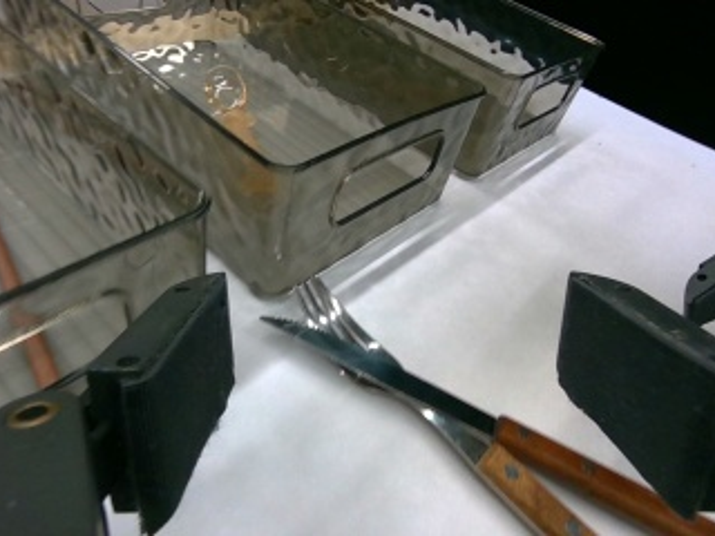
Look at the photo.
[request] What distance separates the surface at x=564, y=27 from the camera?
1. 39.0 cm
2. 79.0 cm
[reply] 1.
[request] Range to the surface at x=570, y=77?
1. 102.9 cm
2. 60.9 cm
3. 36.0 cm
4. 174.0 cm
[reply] 3.
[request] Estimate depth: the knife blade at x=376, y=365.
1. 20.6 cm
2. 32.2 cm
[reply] 1.
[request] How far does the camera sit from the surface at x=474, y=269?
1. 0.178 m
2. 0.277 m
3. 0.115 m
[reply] 2.
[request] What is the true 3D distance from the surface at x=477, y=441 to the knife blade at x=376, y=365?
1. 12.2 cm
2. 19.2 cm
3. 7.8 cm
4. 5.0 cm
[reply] 4.
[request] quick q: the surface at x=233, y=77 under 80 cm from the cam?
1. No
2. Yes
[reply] 2.
